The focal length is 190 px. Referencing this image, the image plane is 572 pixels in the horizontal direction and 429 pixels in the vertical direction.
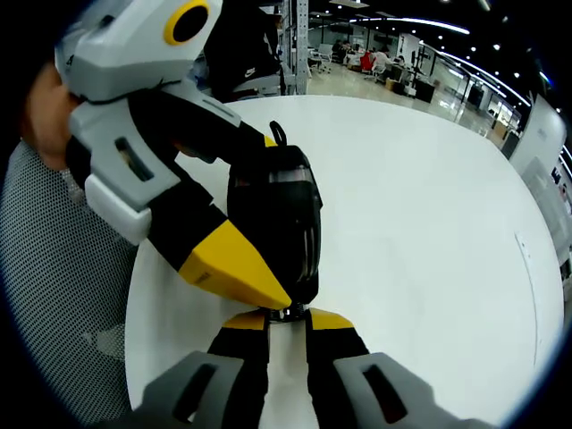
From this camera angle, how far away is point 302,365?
0.100 metres

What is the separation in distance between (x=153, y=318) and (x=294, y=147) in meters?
0.170

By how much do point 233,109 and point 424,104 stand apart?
4.435 meters

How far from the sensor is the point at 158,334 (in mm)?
105

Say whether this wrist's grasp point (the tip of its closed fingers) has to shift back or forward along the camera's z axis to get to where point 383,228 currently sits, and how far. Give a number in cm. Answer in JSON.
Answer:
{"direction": "forward", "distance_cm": 3.7}

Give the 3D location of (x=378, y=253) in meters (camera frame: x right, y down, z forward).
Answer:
(0.077, 0.028, 0.148)

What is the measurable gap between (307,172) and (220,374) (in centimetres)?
9.3

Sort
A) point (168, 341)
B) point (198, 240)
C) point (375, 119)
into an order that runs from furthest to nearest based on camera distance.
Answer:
point (375, 119), point (168, 341), point (198, 240)

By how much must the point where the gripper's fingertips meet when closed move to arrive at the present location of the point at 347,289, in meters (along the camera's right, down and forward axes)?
(0.040, -0.010, 0.006)

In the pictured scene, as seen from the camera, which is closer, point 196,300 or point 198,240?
point 198,240

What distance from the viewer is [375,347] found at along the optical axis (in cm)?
10.3

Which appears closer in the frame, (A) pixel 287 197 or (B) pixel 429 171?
(A) pixel 287 197

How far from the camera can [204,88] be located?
71.0 centimetres

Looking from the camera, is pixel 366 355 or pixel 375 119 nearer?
pixel 366 355

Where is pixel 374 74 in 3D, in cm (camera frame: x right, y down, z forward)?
(203.3, -346.1, 311.0)

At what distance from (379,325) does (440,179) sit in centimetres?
23.1

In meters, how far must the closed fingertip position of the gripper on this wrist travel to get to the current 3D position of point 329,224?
0.078

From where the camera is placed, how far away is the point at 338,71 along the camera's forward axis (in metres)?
3.537

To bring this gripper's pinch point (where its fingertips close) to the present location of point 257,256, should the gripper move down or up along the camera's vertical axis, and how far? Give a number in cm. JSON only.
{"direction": "up", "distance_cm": 4.8}

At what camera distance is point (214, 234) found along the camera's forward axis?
6.3 centimetres

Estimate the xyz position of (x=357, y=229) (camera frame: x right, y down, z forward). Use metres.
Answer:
(0.062, 0.007, 0.162)

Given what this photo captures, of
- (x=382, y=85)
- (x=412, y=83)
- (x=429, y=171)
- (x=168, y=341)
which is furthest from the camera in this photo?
(x=382, y=85)

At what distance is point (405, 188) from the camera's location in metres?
0.194

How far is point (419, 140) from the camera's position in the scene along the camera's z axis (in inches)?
10.68

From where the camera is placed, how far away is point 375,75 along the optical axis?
3103 millimetres

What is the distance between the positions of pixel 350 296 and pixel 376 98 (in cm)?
340.1

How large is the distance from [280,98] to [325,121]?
0.525 ft
